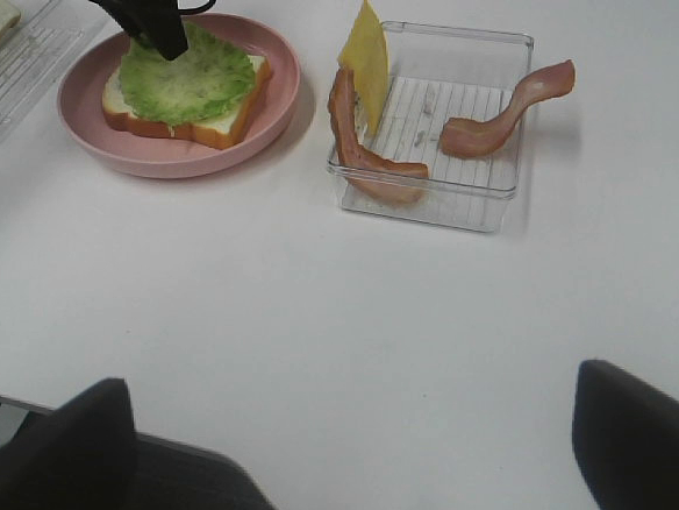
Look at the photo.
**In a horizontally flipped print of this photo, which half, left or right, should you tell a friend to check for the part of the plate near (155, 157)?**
right

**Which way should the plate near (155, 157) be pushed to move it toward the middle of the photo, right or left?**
right

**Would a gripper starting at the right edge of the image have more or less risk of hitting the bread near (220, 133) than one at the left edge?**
less

